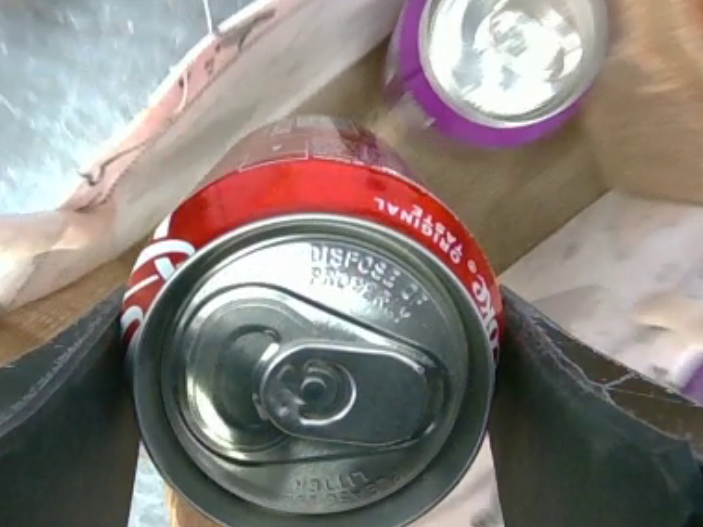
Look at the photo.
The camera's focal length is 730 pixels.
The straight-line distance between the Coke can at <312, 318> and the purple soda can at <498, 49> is 136 mm.
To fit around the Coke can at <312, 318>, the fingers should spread 62 mm.
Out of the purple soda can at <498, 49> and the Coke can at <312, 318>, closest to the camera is the Coke can.
